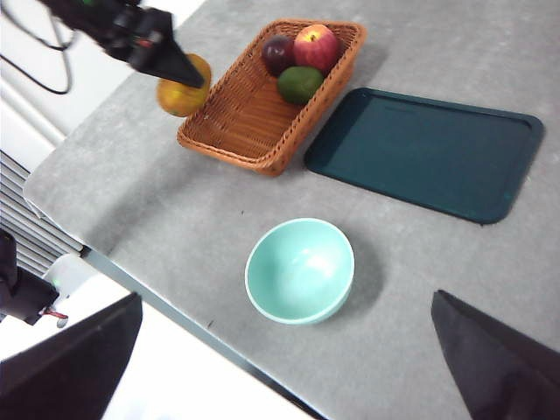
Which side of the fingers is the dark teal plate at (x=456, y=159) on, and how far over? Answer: It comes to 20.7 cm to the right.
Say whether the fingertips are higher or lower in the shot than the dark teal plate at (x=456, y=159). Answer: In the shot, the fingertips appear lower than the dark teal plate at (x=456, y=159).
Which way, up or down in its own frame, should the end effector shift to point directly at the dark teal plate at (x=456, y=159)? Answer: It's down.
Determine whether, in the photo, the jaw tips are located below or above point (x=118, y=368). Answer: In the photo, the jaw tips are above point (x=118, y=368).
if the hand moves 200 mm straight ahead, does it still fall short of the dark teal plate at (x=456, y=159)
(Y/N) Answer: Y
